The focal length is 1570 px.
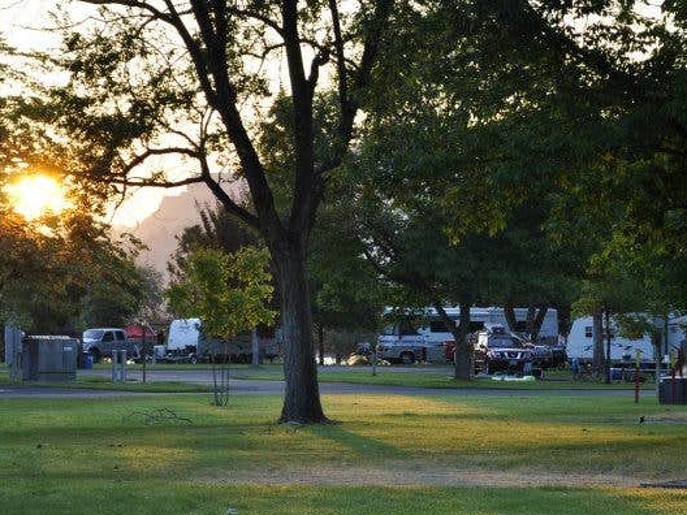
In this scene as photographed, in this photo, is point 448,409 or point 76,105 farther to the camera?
point 448,409

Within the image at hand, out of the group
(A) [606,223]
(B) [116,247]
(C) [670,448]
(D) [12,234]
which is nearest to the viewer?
(C) [670,448]

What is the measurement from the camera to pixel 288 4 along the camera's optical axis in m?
28.0

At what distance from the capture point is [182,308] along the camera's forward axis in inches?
1473

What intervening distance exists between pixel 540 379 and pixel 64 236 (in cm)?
2233

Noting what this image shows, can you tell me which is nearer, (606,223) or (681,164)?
(681,164)

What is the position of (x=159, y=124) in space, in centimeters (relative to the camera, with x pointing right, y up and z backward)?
(-340, 246, -2916)

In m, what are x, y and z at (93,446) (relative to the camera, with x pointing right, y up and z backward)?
(-3.49, -2.64, -21.99)

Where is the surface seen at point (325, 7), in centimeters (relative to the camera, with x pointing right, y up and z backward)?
(-32, 460, -2890)

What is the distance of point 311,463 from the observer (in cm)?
1939

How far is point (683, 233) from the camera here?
25.2 metres

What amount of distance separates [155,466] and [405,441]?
6140mm

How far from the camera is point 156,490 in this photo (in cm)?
1513

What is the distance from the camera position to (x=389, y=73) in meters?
26.3

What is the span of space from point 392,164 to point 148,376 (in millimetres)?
38141

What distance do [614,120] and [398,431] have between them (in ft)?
24.9

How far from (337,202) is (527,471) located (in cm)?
3610

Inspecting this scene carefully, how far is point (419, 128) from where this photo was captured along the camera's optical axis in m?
27.0

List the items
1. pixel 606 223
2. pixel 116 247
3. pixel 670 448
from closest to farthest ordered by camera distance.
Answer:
pixel 670 448
pixel 606 223
pixel 116 247

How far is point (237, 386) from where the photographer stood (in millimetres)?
49482

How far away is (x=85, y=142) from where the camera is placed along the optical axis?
1131 inches

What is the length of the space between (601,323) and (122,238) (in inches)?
996

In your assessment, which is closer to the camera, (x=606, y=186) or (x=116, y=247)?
(x=606, y=186)
